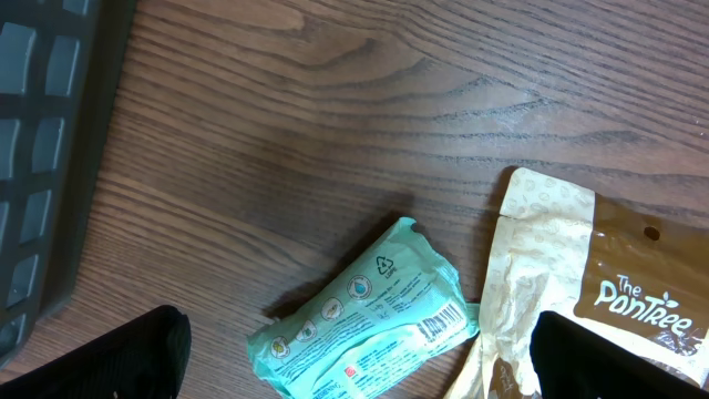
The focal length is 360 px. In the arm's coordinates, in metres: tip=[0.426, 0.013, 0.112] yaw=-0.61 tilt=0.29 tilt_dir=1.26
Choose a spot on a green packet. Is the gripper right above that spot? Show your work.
Green packet: at (390, 315)
Spot straight below the gripper: (371, 222)
Offset right in the picture ≈ 0.012 m
Offset up in the picture ≈ -0.045 m
Picture right, in the arm's axes = (cos(yaw), sin(yaw)) = (cos(-0.61), sin(-0.61)) = (0.820, -0.573)
Picture up, in the arm's axes = (-sin(yaw), cos(yaw)) = (0.573, 0.820)
Move = offset right × picture right + offset up × picture up = 0.012 × (0.820, -0.573) + (-0.045) × (0.573, 0.820) = (-0.016, -0.044) m
Target = tip + move = (0.426, 0.013) + (-0.016, -0.044) = (0.410, -0.031) m
Length of the move = √((-0.016)² + (-0.044)²) = 0.047 m
Lined up (within 0.02 m)? 0.047 ≥ 0.02, so no
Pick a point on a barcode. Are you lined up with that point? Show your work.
Barcode: at (434, 326)
Spot straight below the gripper: (371, 222)
Offset right in the picture ≈ 0.037 m
Offset up in the picture ≈ -0.052 m
Picture right, in the arm's axes = (cos(yaw), sin(yaw)) = (cos(-0.61), sin(-0.61)) = (0.820, -0.573)
Picture up, in the arm's axes = (-sin(yaw), cos(yaw)) = (0.573, 0.820)
Move = offset right × picture right + offset up × picture up = 0.037 × (0.820, -0.573) + (-0.052) × (0.573, 0.820) = (0.001, -0.064) m
Target = tip + move = (0.426, 0.013) + (0.001, -0.064) = (0.427, -0.051) m
Length of the move = √(0.001² + (-0.064)²) = 0.064 m
Lined up (within 0.02 m)? 0.064 ≥ 0.02, so no
